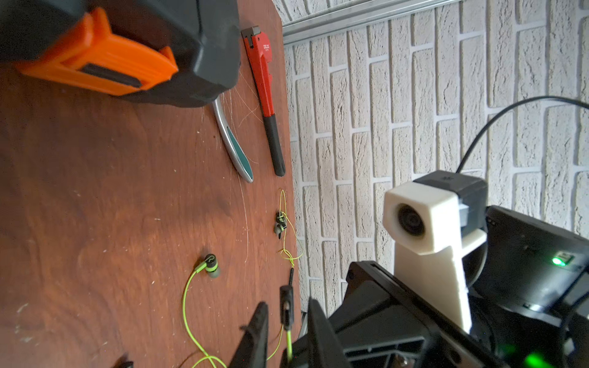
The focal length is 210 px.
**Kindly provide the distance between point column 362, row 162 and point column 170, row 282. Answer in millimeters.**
about 473 mm

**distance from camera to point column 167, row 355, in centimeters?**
about 16 cm

